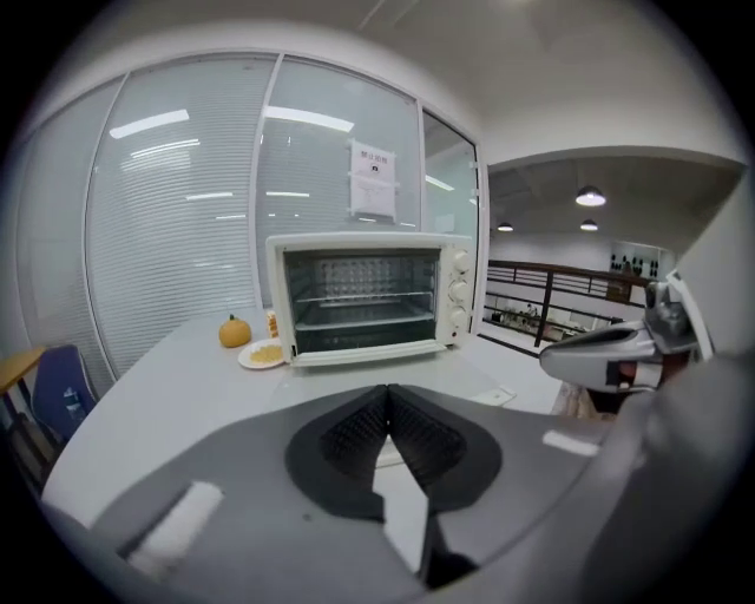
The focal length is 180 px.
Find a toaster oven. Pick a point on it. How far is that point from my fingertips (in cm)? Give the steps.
Where the fingertips would meet: pixel (391, 381), depth ~ 11.0 cm
Toaster oven: pixel (352, 296), depth ~ 57.1 cm
Ahead = object depth - fingertip depth = 57.1 - 11.0 = 46.1 cm
Right of the fingertips ~ -9.8 cm
Down from the fingertips ~ -6.5 cm
Straight-line distance = sqrt(ahead**2 + right**2 + down**2) = sqrt(46.1**2 + (-9.8)**2 + (-6.5)**2) = 47.6 cm
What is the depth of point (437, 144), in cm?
138.0
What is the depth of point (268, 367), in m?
0.344
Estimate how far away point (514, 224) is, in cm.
469.4
